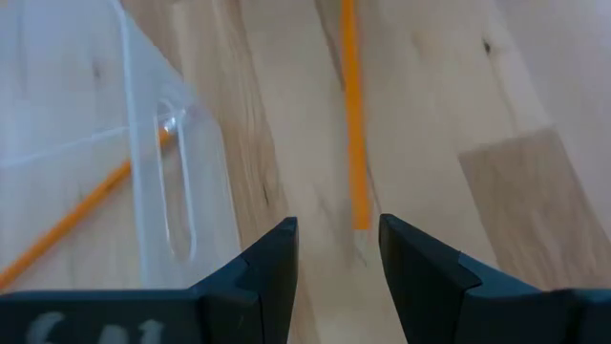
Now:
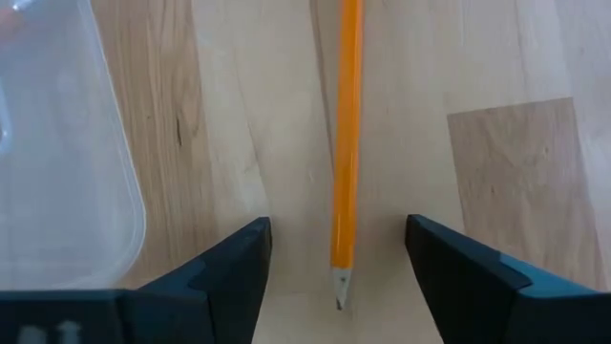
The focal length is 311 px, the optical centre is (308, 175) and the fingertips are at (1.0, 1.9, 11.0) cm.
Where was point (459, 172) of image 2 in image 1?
[477, 200]
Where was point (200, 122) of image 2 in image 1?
[279, 187]
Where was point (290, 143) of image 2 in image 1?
[344, 196]
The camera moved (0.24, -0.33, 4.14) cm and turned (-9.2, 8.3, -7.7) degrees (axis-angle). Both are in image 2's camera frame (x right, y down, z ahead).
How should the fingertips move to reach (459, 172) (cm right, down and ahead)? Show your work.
Match in image 1: (477, 200)
Lens distortion: small
Corrected for the turn = (477, 200) rotated by (9.2, -8.3, 7.7) degrees = (421, 168)
Shift in x = 421 - 459 = -38 px
Pixels from centre = 421 - 308 = 113 px
Depth = (focal length * move right - pixels from centre * move ahead) / shift = (311 * 0.24 - 113 * 4.14) / (-38) = (74.64 - 467.82) / (-38) = -393.18 / (-38) = 10.3 cm
Right of the camera = (x - centre x) * depth / focal length = (459 - 308) * 10.3 / 311 = 5.0 cm
Down from the camera = (y - centre y) * depth / focal length = (172 - 175) * 10.3 / 311 = -0.1 cm
Offset = (right, down, depth) - fingertips = (5.0, -0.1, 10.3) - (1.0, 1.9, 11.0) = (4.0, -2.0, -0.7) cm
Would the fingertips close on that exact spot? no
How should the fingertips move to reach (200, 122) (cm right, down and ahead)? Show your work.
Match in image 1: (279, 187)
Lens distortion: small
Corrected for the turn = (279, 187) rotated by (9.2, -8.3, 7.7) degrees = (234, 129)
Shift in x = 234 - 200 = 34 px
Pixels from centre = 234 - 308 = -74 px
Depth = (focal length * move right - pixels from centre * move ahead) / shift = (311 * 0.24 - (-74) * 4.14) / 34 = (74.64 - (-306.36)) / 34 = 381 / 34 = 11.2 cm
Right of the camera = (x - centre x) * depth / focal length = (200 - 308) * 11.2 / 311 = -3.9 cm
Down from the camera = (y - centre y) * depth / focal length = (122 - 175) * 11.2 / 311 = -1.9 cm
Offset = (right, down, depth) - fingertips = (-3.9, -1.9, 11.2) - (1.0, 1.9, 11.0) = (-4.9, -3.8, 0.2) cm
Would the fingertips close on that exact spot? no
